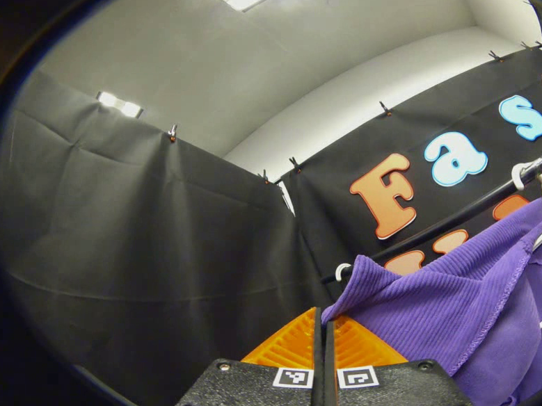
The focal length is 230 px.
<question>distance from the surface at (220,285) to the surface at (179,109)? Use centimetres.</question>
<answer>177.4cm.</answer>
<question>I want to know how far the surface at (296,312) is from the camera. Use centimetres.</question>
<answer>61.5cm.</answer>
<question>Report the depth value at the surface at (179,109). Use centimetres.</question>
<answer>167.5cm.</answer>
<question>Which one is farther, camera-wise: the surface at (483,155) or the surface at (320,157)?</question>
<answer>The surface at (320,157).</answer>
<question>distance camera the surface at (220,285)
Use centimetres.</question>
<answer>49.1cm.</answer>
<question>Is the surface at (229,59) more distant from the camera than 80cm? Write 1 for yes and 0 for no.</question>
<answer>1</answer>
<question>So how far away from us is the surface at (277,315) in this picture? Use centimetres.</question>
<answer>55.0cm.</answer>
<question>Could you tell me how far apart the surface at (229,59) and the surface at (277,315) really are? Use centimetres.</question>
<answer>181.5cm.</answer>
